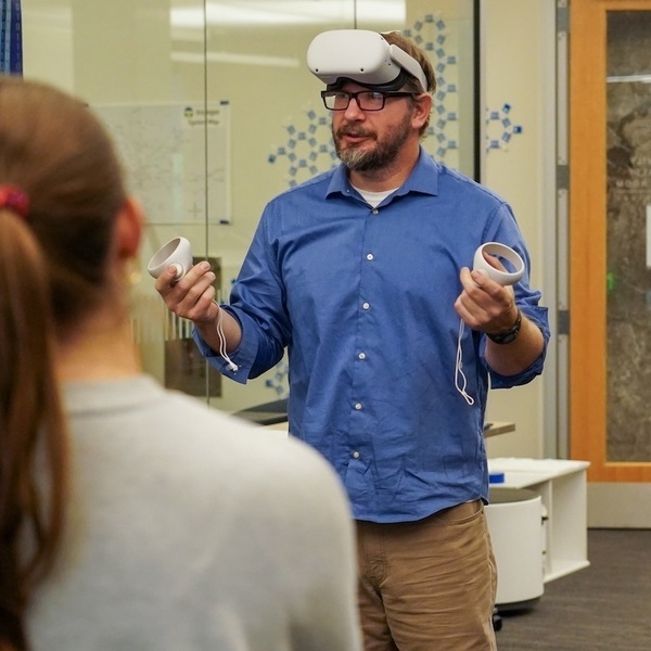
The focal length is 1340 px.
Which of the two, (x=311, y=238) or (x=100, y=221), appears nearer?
(x=100, y=221)

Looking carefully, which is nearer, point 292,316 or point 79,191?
point 79,191

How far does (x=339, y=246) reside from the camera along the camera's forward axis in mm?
2520

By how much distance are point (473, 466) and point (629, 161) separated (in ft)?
13.7

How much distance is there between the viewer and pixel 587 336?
6344 millimetres

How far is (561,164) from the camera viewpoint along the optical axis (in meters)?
6.32

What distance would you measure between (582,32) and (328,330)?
4.23 meters

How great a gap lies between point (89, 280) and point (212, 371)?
124 inches

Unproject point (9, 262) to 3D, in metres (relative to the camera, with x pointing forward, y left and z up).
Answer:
(0.87, 0.20, 0.04)

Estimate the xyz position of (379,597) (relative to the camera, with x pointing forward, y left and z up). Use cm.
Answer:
(245, -10, -50)

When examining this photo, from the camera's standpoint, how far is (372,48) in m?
2.53

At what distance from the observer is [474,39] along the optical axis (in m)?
5.71

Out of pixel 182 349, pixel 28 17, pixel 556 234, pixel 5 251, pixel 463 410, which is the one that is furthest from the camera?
pixel 556 234

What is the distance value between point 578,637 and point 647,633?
242 mm

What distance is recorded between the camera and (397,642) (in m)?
2.42

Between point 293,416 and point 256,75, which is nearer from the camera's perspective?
point 293,416

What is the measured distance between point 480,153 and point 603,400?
147 centimetres

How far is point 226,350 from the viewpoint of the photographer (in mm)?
2486

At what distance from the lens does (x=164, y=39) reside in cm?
376

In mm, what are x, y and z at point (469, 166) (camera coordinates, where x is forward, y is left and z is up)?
(5641, -605, 669)

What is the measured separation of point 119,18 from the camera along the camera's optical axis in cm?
353

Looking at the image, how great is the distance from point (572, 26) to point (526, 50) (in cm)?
24

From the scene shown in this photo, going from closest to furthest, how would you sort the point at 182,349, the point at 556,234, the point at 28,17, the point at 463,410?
the point at 463,410
the point at 28,17
the point at 182,349
the point at 556,234
